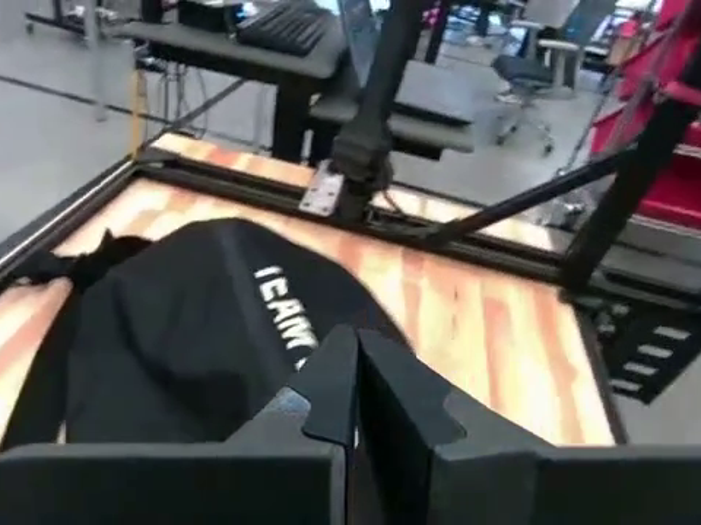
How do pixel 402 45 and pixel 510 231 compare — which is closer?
pixel 402 45

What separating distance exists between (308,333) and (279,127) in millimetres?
816

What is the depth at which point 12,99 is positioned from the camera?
9.539ft

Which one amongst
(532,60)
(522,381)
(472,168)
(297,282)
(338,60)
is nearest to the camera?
(297,282)

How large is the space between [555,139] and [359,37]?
142.17 inches

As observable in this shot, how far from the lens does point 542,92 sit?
395.7cm

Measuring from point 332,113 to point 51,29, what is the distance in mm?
4433

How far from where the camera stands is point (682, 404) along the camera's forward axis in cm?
200.2

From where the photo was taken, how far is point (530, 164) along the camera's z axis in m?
3.703

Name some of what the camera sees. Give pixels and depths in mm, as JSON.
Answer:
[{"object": "backpack", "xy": [180, 336], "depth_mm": 400}]

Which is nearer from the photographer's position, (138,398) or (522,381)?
(138,398)

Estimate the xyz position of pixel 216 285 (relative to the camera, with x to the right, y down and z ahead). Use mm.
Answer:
(-127, 21, 439)

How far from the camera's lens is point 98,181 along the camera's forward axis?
0.781 metres

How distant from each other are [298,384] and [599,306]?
81.7 cm

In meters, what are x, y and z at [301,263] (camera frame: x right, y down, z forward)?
(-0.056, 0.001, 0.529)

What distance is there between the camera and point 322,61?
41.67 inches

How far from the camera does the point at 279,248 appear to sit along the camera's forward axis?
52.2cm

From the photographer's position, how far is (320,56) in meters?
1.080
